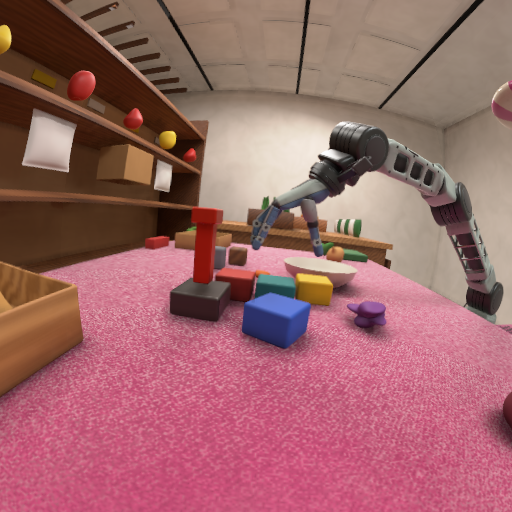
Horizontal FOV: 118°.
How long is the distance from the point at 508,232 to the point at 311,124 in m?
3.840

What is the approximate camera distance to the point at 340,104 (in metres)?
3.984

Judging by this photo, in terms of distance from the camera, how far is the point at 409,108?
3.518 meters

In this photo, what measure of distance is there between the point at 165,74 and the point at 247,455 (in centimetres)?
500.2

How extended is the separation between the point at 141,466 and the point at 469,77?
452.2 cm

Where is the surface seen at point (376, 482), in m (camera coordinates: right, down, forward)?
(0.104, 0.195, 0.132)

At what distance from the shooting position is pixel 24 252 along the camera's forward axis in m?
1.235

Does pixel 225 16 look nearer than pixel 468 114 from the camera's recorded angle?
Yes

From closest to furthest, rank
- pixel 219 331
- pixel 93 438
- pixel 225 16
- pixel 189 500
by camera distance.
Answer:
pixel 189 500
pixel 93 438
pixel 219 331
pixel 225 16

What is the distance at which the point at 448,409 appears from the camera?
0.208 m

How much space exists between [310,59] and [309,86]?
2.818 feet

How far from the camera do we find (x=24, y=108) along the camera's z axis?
0.752m

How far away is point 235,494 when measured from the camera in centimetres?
12.8

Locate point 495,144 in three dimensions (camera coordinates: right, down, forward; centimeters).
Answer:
(383.1, -178.3, 235.5)

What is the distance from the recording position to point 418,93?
2920mm

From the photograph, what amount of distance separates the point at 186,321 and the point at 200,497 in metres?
0.336

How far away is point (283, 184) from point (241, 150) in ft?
3.309

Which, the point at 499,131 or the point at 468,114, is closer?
the point at 499,131

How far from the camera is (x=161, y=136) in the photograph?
2.232m

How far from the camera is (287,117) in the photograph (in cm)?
412.9

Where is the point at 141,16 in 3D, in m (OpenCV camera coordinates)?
(-1.436, -3.003, 1.833)

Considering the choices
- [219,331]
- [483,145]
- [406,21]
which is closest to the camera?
[219,331]
